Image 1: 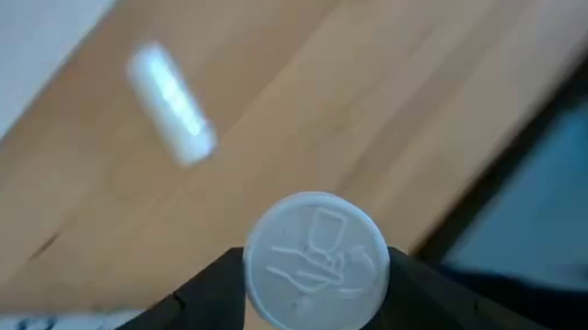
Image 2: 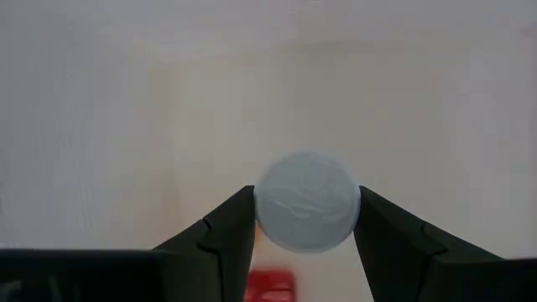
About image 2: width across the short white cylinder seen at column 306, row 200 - 3.6 cm
